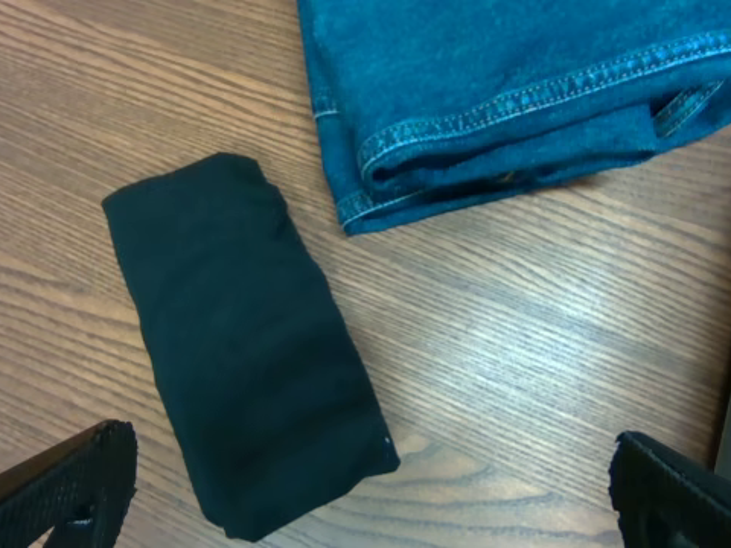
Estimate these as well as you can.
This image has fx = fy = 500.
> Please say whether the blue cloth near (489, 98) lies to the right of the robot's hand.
Yes
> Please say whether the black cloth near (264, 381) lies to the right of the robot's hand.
No
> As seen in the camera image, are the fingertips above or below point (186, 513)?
Above
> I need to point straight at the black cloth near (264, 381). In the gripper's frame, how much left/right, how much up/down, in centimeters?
Left: 5.2cm, down: 8.0cm
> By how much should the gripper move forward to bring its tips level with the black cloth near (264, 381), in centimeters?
12.2cm
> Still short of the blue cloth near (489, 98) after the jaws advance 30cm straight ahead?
No
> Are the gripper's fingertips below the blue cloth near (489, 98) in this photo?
Yes
